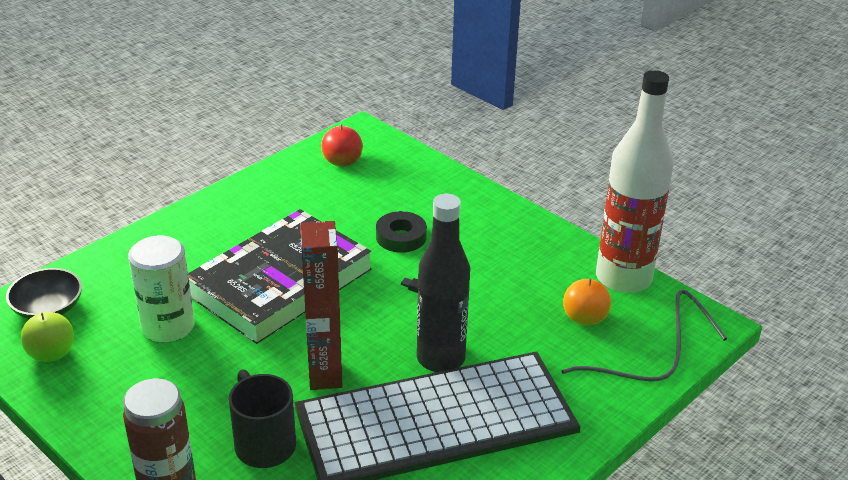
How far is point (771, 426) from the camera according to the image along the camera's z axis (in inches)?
86.37

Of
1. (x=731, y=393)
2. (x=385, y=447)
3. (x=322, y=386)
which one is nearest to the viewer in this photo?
(x=385, y=447)

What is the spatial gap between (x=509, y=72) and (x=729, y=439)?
1280 mm

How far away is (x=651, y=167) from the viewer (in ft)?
4.494

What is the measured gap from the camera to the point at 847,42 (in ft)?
11.483

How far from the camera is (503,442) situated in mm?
1252

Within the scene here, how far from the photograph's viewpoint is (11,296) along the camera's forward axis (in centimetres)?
142.5

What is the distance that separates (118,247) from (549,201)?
1.446 meters

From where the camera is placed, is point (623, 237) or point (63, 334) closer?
point (63, 334)

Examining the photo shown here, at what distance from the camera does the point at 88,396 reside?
4.313ft

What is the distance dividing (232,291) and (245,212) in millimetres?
216

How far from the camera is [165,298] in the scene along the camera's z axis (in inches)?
52.92

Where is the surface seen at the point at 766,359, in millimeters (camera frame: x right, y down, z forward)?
(713, 249, 2346)

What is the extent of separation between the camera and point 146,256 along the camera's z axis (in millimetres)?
1330

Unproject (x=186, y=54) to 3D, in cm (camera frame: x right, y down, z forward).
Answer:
(-70.7, -55.2, 335.7)

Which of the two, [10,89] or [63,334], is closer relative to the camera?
[63,334]

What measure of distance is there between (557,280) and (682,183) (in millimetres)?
1454

